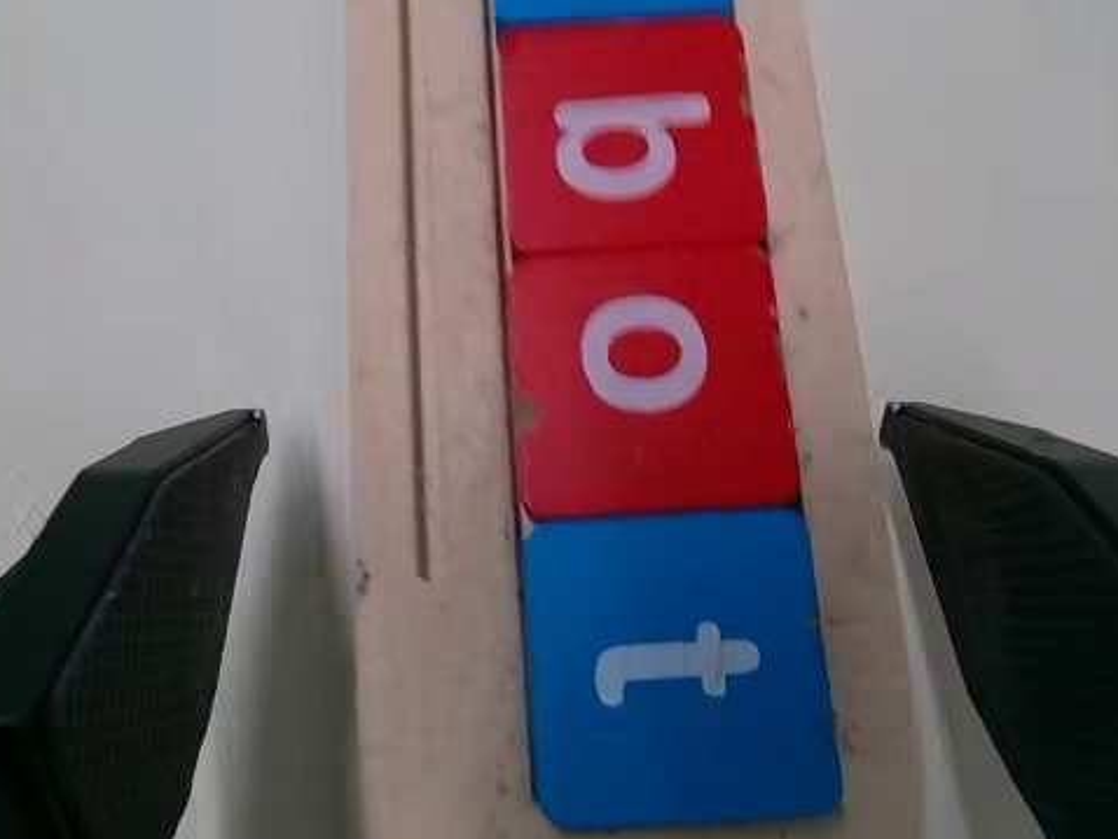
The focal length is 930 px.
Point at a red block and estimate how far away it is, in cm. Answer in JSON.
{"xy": [653, 410], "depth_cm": 9.9}
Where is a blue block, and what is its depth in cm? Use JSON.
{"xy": [700, 725], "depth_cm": 9.0}
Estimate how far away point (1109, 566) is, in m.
0.067
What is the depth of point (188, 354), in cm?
12.3
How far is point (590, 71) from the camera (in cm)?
11.2
